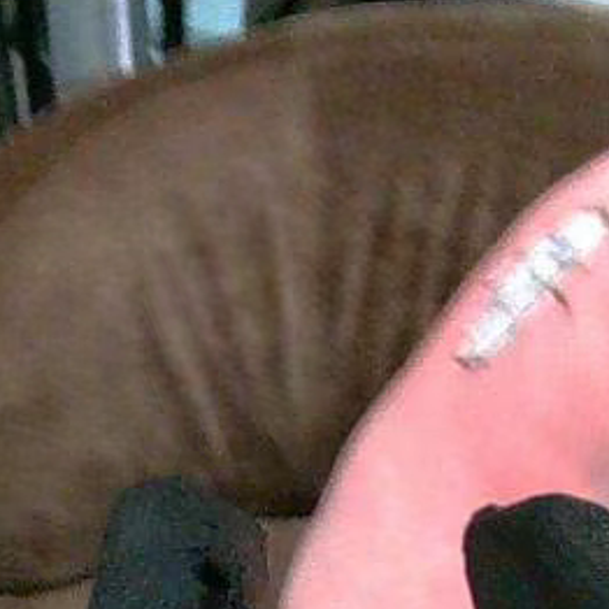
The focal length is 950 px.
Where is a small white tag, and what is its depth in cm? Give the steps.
Location: (533, 277)
Opposite edges: (460, 362), (608, 214)
Size in the image = sqrt((608 - 460)^2 + (362 - 214)^2) = 209 px
Physical size ≈ 8.8 cm
Depth = focal length * physical size / size in the image = 950 * 8.8 / 209 = 40.0 cm
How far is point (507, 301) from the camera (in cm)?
42.5
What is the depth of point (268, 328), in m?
0.677
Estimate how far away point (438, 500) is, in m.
0.421
